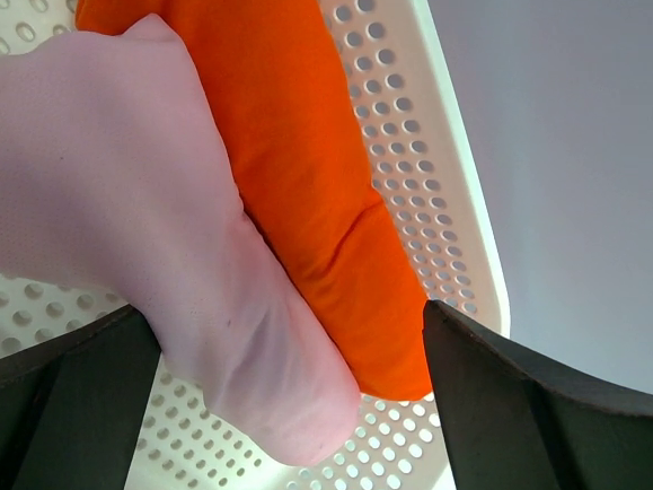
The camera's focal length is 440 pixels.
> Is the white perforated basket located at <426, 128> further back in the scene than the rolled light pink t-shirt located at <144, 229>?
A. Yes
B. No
A. Yes
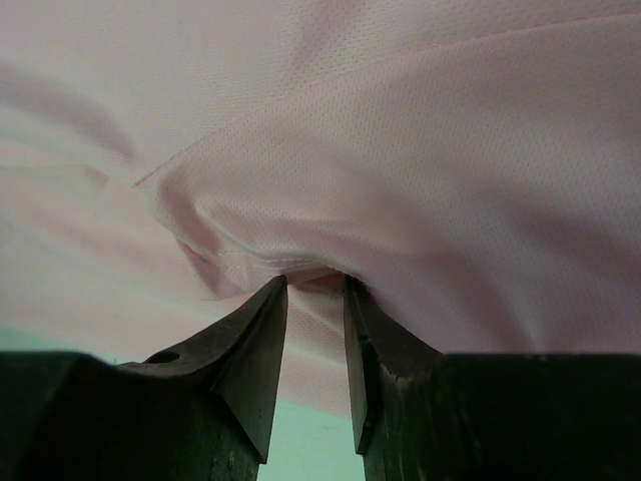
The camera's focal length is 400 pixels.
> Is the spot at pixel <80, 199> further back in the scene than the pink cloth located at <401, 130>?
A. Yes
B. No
A. Yes
